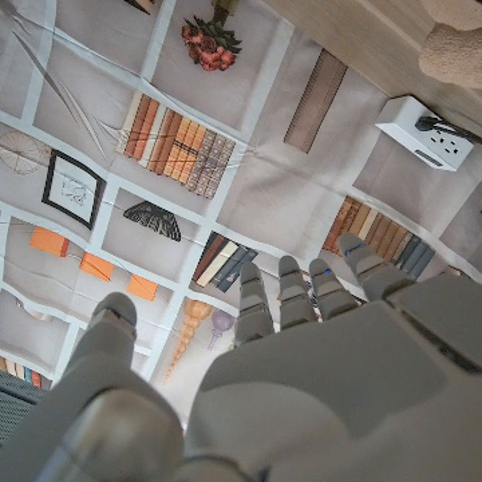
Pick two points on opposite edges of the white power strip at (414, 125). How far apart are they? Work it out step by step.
Real size: about 15.4 cm
Edges: (385, 104), (463, 161)
Size in the image = sqrt((463 - 385)^2 + (161 - 104)^2) = 97 px
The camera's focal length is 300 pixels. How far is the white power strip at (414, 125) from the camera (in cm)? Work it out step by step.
Distance from the camera = focal length * real size / size in the image = 300 * 15.4 / 97 = 47.6 cm
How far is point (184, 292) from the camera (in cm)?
61.7
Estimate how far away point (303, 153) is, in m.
0.545
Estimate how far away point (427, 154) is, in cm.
51.4
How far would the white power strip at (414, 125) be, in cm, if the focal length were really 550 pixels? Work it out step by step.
Distance from the camera = focal length * real size / size in the image = 550 * 15.4 / 97 = 87.3 cm
